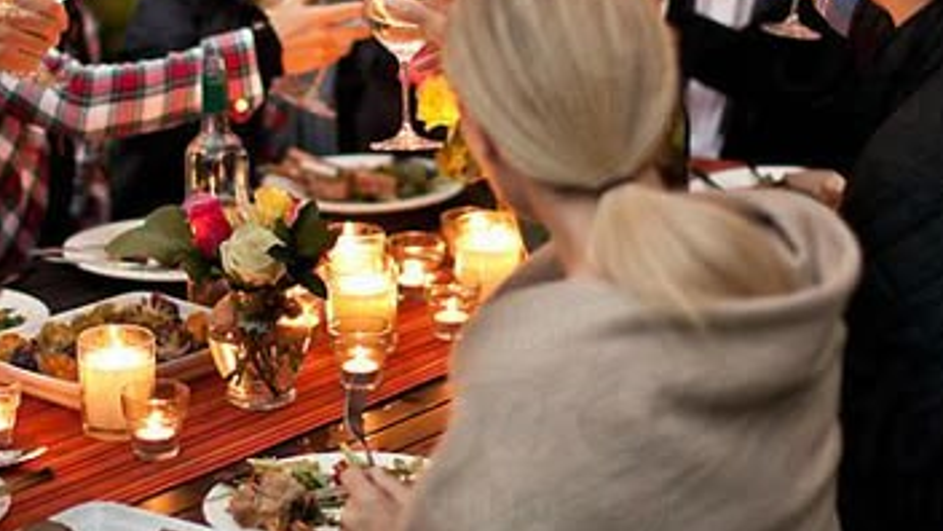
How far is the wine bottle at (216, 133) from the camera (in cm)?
324.0
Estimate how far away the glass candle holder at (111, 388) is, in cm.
264.3
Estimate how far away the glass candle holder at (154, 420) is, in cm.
257.4
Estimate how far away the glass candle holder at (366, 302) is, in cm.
279.3
